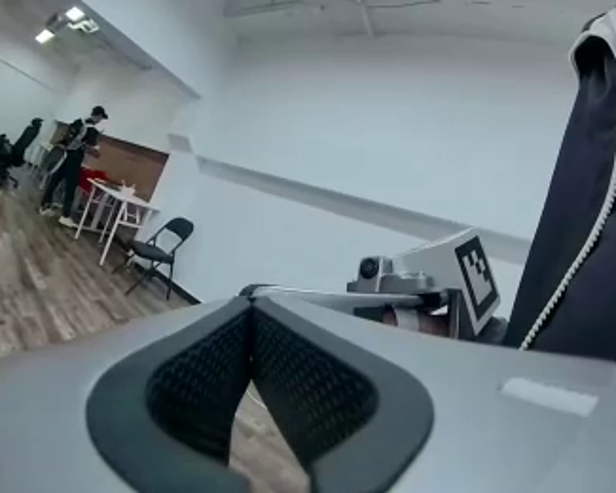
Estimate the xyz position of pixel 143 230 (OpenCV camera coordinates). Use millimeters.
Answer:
(-1871, -108, 2966)

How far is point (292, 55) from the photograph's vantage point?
2.564 meters

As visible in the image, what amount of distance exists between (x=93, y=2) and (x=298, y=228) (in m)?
2.641

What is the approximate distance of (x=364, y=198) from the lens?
7.434ft

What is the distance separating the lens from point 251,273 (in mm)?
2624

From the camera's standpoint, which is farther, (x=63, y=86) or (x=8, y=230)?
(x=63, y=86)

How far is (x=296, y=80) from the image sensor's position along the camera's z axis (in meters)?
2.525

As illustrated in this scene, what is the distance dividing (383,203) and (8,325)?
2556mm

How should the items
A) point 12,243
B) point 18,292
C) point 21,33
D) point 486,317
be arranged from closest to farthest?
point 486,317
point 18,292
point 12,243
point 21,33

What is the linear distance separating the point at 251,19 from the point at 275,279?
280.0cm

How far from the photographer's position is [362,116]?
2.295 m

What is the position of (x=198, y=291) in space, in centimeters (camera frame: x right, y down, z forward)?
(-107.6, 48.4, 280.1)

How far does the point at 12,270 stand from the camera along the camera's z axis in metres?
1.461

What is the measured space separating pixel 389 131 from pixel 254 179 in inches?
52.05

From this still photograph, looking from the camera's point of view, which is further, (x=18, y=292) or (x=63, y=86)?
(x=63, y=86)

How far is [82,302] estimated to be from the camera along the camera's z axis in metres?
1.744

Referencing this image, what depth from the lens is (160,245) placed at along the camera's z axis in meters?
2.964

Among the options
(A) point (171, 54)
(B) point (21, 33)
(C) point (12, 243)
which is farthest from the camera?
(B) point (21, 33)

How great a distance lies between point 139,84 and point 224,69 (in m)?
2.043

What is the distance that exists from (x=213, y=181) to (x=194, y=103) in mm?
969

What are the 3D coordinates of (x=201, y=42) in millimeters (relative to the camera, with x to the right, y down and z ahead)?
(-1100, -2180, 2408)

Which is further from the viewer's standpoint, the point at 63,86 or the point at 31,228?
the point at 63,86

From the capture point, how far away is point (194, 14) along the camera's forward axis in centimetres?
215.5
